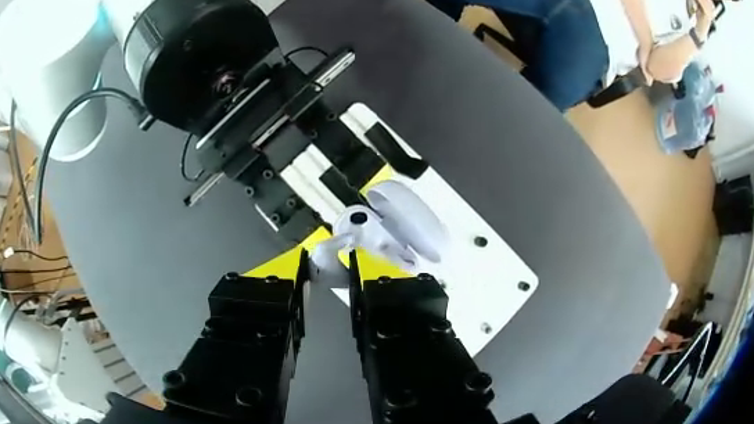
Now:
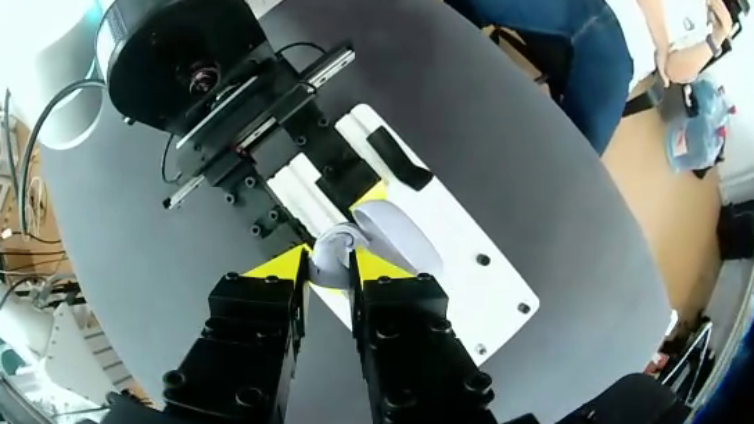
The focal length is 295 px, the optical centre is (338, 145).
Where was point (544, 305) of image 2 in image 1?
[542, 283]
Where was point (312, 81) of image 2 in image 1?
[319, 80]
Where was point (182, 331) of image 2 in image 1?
[195, 333]
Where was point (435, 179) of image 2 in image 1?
[430, 168]
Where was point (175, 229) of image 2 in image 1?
[186, 227]
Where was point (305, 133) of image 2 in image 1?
[316, 127]
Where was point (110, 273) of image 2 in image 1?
[119, 281]
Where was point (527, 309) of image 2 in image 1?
[527, 287]
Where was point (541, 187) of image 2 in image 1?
[530, 172]
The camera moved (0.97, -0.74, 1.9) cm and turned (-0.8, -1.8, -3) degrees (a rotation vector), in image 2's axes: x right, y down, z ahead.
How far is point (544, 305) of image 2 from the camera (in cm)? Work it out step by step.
Match in image 1: (542, 283)
Lens distortion: too large to triangulate
Estimated depth ≈ 22.9 cm
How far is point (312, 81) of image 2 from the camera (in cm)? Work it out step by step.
Match in image 1: (319, 80)
Lens distortion: small
Corrected for the turn = (319, 80) rotated by (0.8, 1.8, 3) degrees = (332, 75)
Shift in x = 332 − 312 = 20 px
Pixels from centre = 332 − 338 = -6 px
Depth = (focal length × move right − pixels from centre × move ahead) ÷ shift = (295 × 0.97 − (-6) × 1.9) ÷ 20 = (286.15 − (-11.4)) ÷ 20 = 297.55 ÷ 20 = 14.9 cm
